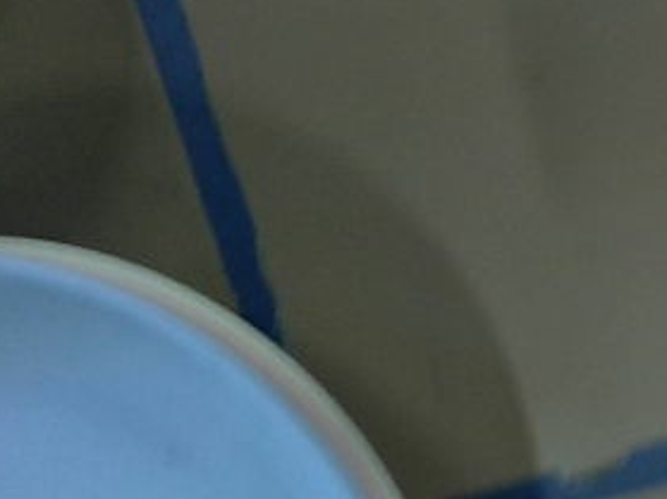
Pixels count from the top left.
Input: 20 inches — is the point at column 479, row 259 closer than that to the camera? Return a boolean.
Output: True
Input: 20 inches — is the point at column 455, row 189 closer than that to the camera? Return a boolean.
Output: True
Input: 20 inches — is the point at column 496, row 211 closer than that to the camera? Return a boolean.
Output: True
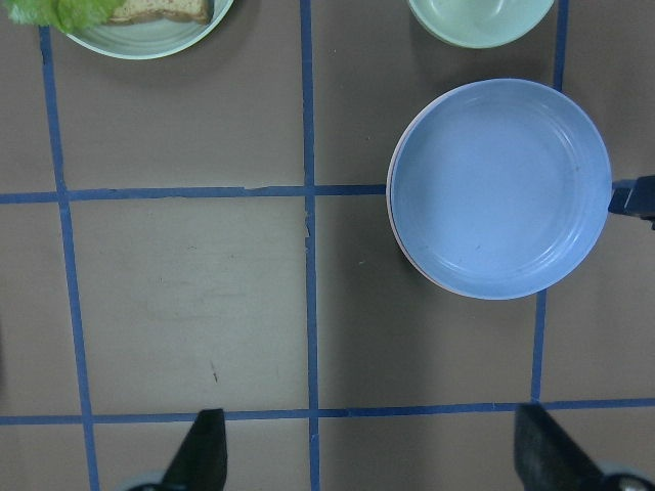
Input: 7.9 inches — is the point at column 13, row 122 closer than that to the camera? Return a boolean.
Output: False
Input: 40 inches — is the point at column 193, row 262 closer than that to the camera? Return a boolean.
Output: True
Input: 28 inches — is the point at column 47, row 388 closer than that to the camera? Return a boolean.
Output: True
